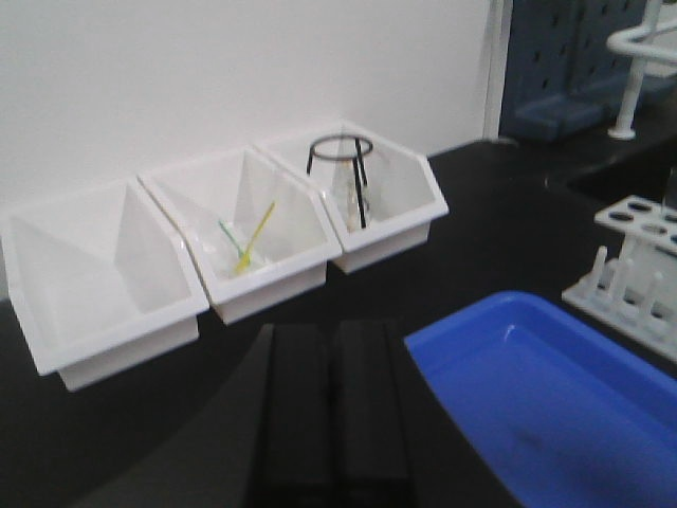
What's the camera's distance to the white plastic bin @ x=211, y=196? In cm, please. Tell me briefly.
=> It's about 71.9 centimeters away.
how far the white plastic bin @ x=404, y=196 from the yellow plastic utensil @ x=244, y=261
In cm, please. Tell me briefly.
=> Just about 23.0 centimeters.
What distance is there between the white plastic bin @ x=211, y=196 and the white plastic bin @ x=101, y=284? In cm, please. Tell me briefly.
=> ~17.9 centimeters
